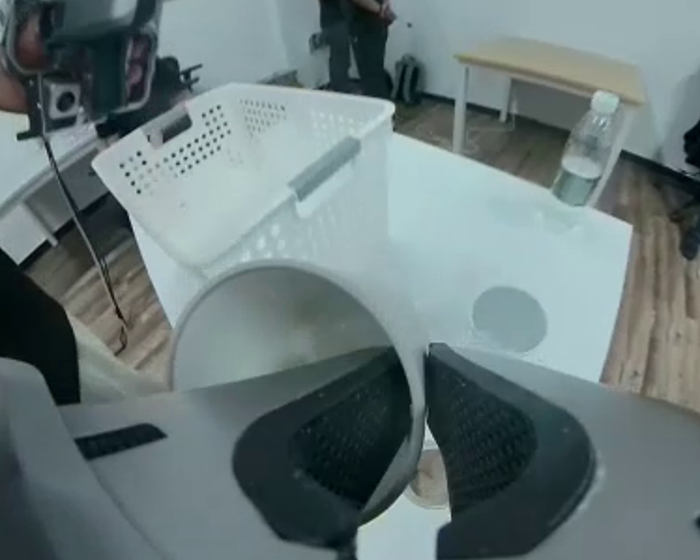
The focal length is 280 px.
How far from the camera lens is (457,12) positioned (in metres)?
1.549

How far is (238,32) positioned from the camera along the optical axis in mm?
1972

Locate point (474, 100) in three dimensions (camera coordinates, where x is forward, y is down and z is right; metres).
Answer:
(2.064, -1.622, 1.092)

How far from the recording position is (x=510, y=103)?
183.4cm

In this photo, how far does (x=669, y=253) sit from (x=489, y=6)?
222.1cm

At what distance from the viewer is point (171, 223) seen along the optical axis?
0.467m

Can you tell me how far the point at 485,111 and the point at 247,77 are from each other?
2.324 meters

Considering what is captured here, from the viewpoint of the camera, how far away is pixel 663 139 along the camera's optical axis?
1107 mm

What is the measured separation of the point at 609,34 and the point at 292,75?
2.859 meters

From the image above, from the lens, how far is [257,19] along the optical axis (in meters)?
1.968

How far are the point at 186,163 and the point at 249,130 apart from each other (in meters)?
0.124

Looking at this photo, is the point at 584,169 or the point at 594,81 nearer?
the point at 584,169

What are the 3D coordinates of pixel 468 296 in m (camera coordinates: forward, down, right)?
(0.360, 0.027, 0.155)

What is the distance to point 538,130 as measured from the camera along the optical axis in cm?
181.5

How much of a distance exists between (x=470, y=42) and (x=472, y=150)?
3.430 feet

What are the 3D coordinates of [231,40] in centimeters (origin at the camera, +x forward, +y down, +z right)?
(198.3, -203.2, -120.7)

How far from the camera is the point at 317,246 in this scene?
0.911 ft

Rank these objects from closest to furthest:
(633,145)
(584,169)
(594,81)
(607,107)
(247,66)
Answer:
(607,107), (584,169), (594,81), (633,145), (247,66)

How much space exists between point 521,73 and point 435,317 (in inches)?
53.09

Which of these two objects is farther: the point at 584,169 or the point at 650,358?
the point at 650,358

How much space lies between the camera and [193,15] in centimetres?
166.3

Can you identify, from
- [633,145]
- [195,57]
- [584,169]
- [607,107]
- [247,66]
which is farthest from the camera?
[247,66]

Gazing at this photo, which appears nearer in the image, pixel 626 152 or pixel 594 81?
pixel 594 81
